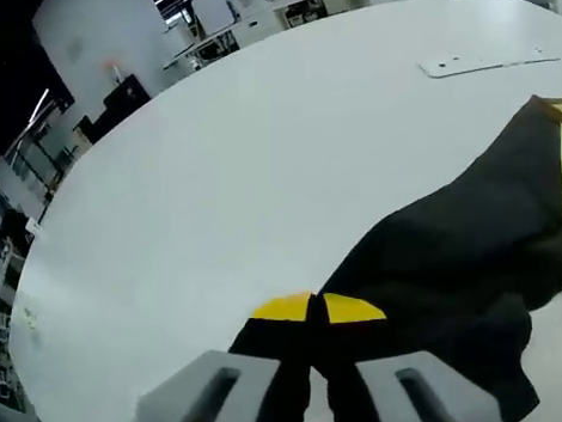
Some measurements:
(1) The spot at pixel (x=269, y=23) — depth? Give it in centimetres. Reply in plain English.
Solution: The range from the camera to the spot at pixel (x=269, y=23) is 161.1 cm.
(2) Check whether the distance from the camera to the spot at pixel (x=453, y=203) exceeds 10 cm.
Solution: yes
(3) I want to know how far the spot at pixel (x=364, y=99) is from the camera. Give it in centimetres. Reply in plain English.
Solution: The spot at pixel (x=364, y=99) is at a depth of 27.9 cm.
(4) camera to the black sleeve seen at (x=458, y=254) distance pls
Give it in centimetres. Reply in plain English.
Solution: The black sleeve seen at (x=458, y=254) lies at roughly 13.0 cm from the camera.
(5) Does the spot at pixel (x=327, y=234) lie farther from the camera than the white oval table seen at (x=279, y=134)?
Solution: no
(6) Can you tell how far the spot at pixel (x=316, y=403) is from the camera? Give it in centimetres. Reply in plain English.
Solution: The spot at pixel (x=316, y=403) sits 12.4 cm from the camera.
